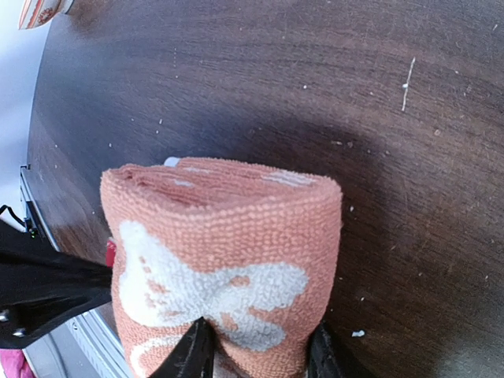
The side-to-side move that centers the gripper on the orange towel at pixel <226, 242> is 0.3 in left.
The distance between the camera and the orange towel at pixel <226, 242> comes out to 2.5 in.
In my own camera frame, to point at the orange towel at pixel <226, 242> I have to go up.
